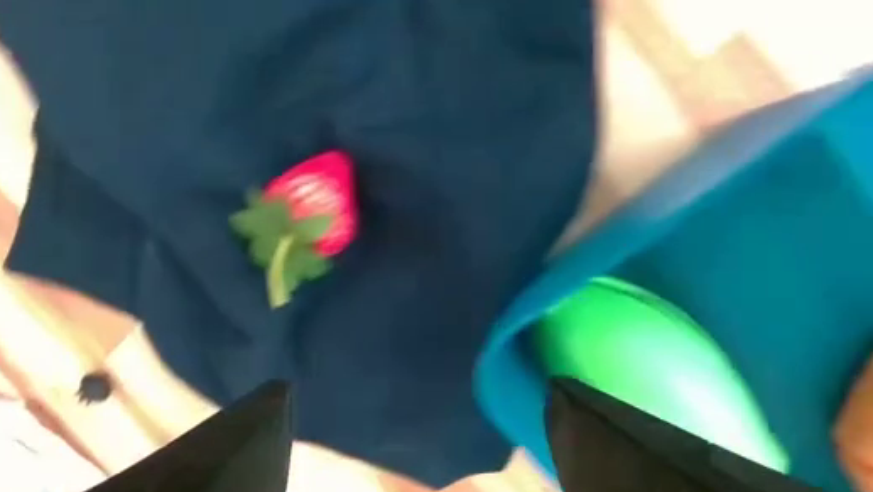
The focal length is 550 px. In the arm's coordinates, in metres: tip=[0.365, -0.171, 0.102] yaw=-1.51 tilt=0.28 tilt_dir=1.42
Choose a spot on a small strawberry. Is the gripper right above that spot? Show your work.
Small strawberry: at (304, 213)
Going straight down, the gripper lands at: (467, 296)
Gap right in the image ~ -0.050 m
Gap up in the image ~ 0.027 m
Image right, in the arm's axes = (cos(yaw), sin(yaw)) = (cos(-1.51), sin(-1.51)) = (0.061, -0.998)
Image up, in the arm's axes = (-sin(yaw), cos(yaw)) = (0.998, 0.061)
Move = gap right * image right + gap up * image up = -0.050 * (0.061, -0.998) + 0.027 * (0.998, 0.061) = (0.024, 0.052) m
Goal = tip + move = (0.365, -0.171) + (0.024, 0.052) = (0.389, -0.119) m
Distance to move = sqrt(0.024**2 + 0.052**2) = 0.057 m
Lined up (within 0.02 m)? 0.057 >= 0.02, so no
